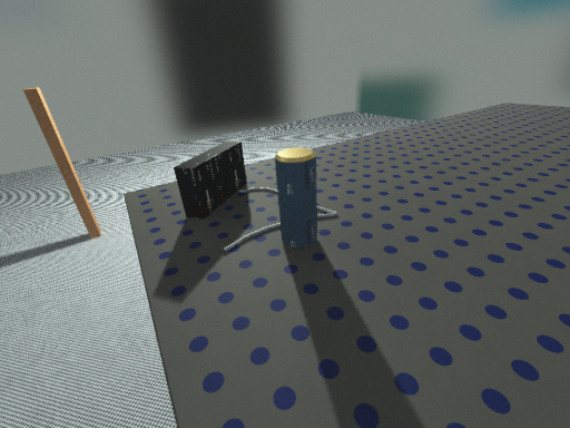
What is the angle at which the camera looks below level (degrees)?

28

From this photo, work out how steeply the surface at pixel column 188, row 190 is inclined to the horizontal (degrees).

90

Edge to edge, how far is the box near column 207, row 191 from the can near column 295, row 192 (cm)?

15.9

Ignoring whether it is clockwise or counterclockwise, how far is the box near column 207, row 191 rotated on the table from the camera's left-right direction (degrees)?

70

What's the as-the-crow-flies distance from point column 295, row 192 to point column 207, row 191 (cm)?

21.0

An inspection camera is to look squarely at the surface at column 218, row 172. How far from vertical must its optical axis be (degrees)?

90

